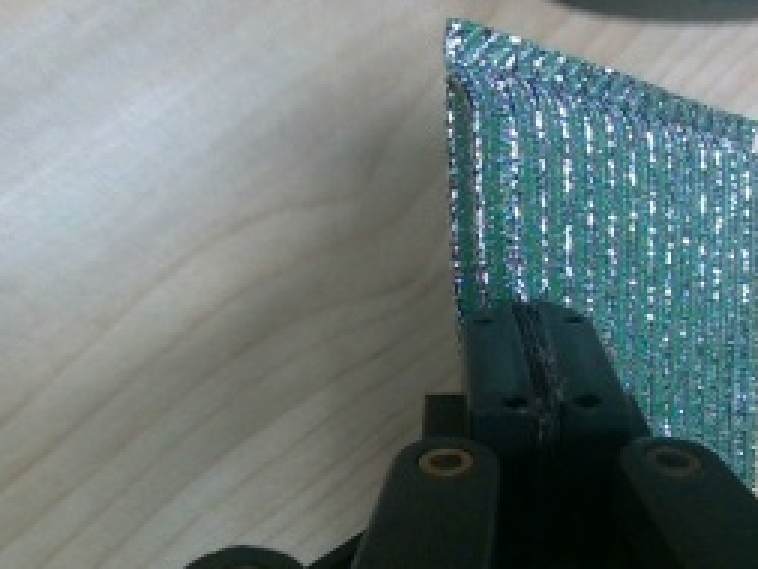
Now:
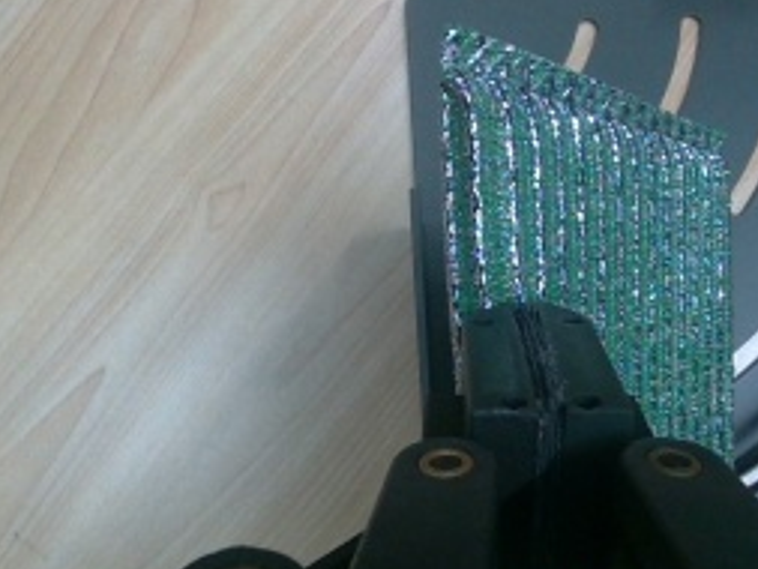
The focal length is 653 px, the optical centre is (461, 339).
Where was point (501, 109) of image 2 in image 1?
moved
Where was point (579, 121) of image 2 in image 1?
moved
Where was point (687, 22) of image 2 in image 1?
out of view
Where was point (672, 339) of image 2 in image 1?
moved
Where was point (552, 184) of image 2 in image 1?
moved
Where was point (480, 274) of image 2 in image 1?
moved
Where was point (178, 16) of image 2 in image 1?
out of view
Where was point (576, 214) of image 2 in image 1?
moved
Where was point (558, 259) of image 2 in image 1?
moved
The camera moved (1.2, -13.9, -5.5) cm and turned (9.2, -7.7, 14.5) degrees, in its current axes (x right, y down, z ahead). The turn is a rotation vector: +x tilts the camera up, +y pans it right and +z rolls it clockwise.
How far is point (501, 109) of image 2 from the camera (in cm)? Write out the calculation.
Match in image 1: it moved, so can't triangulate
Depth by eye ≈ 13.2 cm
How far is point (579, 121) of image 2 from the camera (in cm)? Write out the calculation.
Match in image 1: it moved, so can't triangulate
Depth by eye ≈ 15.0 cm
